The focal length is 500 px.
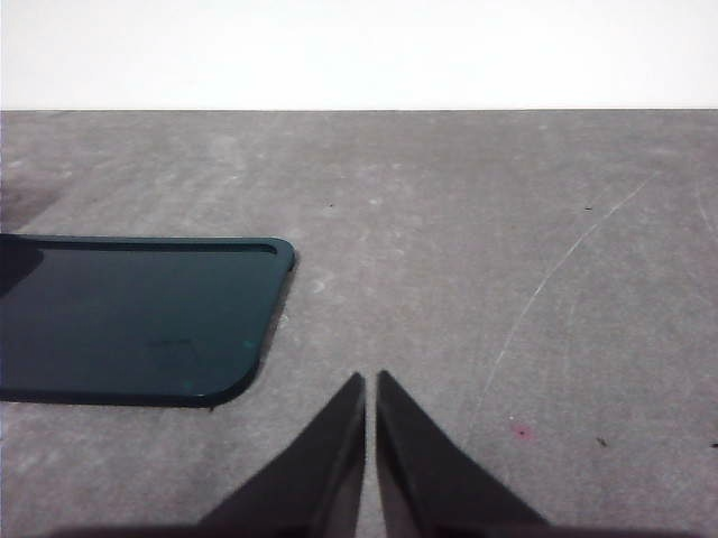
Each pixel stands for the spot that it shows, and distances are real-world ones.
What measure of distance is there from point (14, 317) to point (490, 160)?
0.441m

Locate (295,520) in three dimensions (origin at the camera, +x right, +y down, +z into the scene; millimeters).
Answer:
(-10, 33, 67)

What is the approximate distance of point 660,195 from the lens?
0.459 m

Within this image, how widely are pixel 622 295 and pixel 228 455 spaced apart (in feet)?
0.867

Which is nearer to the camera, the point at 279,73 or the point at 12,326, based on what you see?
the point at 12,326

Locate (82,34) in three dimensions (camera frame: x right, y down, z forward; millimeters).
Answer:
(-380, -311, 674)

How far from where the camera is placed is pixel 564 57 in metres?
0.643

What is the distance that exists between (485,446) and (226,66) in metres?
0.617

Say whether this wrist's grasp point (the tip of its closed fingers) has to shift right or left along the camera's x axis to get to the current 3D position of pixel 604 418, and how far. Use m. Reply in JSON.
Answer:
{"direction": "right", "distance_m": 0.117}

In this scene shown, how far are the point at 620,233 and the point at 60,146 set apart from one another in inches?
24.30

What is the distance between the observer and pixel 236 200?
1.557 ft

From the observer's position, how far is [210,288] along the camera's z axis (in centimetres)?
35.0

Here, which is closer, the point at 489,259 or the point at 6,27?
the point at 489,259

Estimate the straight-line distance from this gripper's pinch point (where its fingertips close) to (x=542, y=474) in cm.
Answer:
14.6

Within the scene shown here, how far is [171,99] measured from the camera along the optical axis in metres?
0.711

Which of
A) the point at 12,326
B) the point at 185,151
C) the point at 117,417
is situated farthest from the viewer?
the point at 185,151

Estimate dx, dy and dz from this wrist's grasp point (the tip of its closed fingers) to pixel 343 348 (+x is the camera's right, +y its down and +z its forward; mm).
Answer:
(-15, 19, 180)

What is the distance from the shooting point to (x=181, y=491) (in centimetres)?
22.7

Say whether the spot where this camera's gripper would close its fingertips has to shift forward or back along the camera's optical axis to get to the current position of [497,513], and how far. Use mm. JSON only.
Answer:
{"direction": "back", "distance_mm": 55}

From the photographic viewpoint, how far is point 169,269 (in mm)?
373

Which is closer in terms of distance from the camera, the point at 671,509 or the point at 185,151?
the point at 671,509

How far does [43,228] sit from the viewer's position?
17.18 inches

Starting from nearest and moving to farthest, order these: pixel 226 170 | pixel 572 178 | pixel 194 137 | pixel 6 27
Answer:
1. pixel 572 178
2. pixel 226 170
3. pixel 194 137
4. pixel 6 27

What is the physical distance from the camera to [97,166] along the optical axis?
0.550 metres

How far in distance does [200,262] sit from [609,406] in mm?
286

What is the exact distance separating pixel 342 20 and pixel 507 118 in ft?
0.798

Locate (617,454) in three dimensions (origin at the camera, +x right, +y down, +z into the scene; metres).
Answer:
(0.117, 0.088, 0.237)
